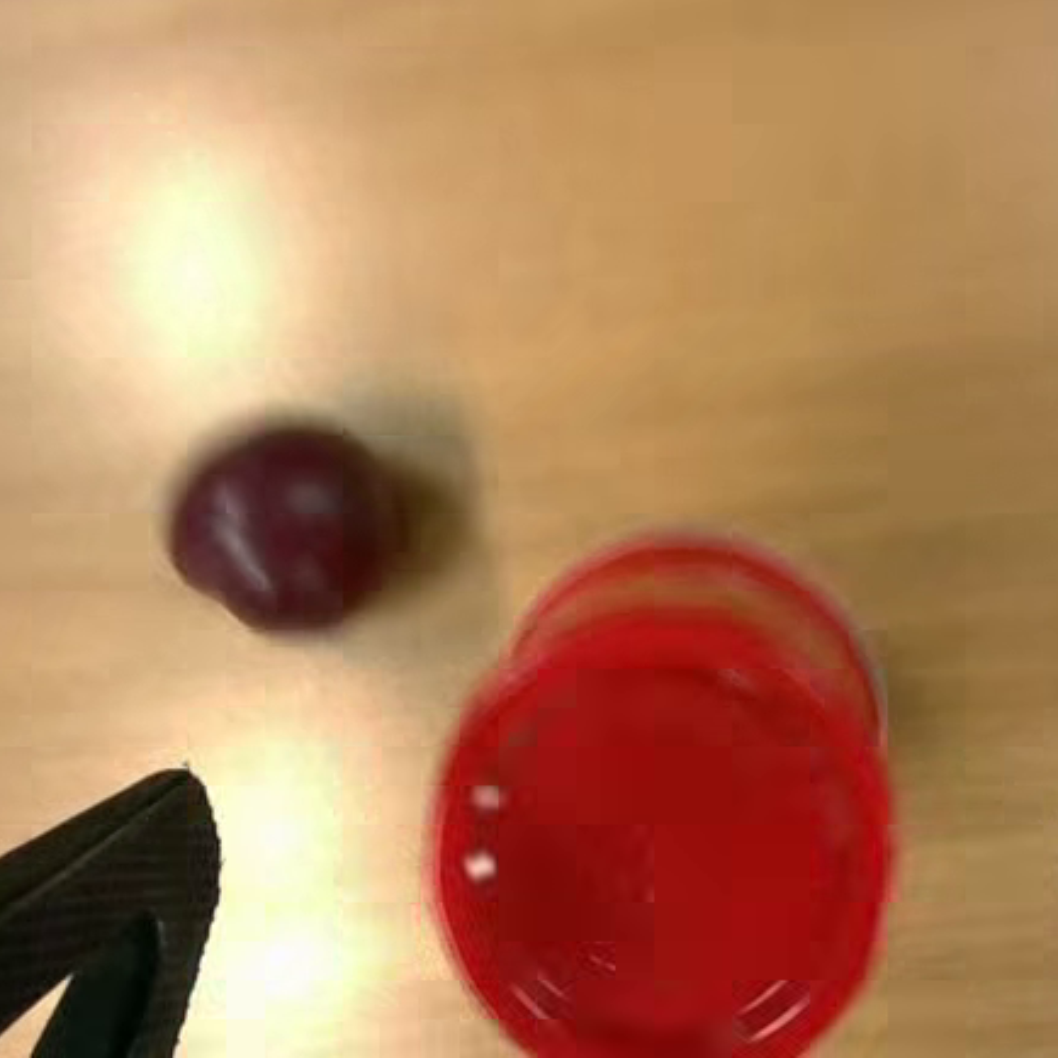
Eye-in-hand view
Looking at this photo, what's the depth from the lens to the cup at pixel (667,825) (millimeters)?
118 mm

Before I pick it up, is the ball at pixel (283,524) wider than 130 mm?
no

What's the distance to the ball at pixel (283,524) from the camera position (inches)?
8.1 in

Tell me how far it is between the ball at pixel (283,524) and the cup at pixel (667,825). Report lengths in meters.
0.124 m

